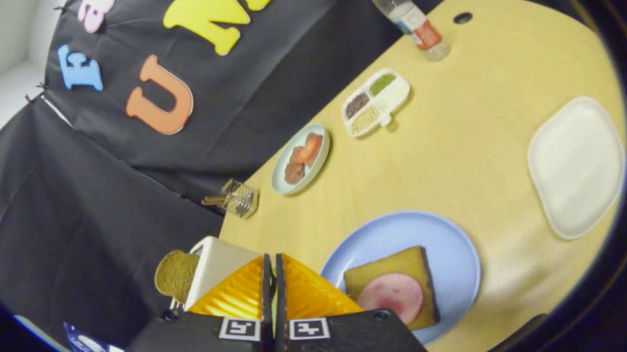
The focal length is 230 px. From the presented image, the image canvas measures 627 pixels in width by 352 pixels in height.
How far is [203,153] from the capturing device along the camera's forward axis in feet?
2.936

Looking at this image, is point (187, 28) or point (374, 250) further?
point (187, 28)

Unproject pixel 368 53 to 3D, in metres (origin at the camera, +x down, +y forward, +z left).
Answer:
(-0.450, 0.649, -0.194)

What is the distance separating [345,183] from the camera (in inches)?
17.57

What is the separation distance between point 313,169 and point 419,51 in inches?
16.69

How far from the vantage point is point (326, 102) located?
0.773 m

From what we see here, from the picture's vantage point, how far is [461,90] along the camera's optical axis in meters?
0.310

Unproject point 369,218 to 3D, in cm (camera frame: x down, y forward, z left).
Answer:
(7.7, 35.4, -8.7)

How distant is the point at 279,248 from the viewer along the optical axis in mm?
485

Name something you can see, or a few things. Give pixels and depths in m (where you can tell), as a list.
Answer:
- white toaster [215,260]
- blue plate [450,249]: 0.206 m
- wooden table [465,126]: 0.284 m
- brown bread slice [175,274]: 0.263 m
- white square tray [575,166]
- small clear holder [236,199]

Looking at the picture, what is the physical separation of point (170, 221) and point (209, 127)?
1.678ft

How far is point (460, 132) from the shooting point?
0.289 meters

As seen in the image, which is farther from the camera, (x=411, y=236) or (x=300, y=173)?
(x=300, y=173)

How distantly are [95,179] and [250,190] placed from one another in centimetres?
76.4

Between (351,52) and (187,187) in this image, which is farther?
(187,187)

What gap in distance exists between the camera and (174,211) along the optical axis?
907 millimetres

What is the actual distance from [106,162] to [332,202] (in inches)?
40.73

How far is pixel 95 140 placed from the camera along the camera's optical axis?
0.739 metres
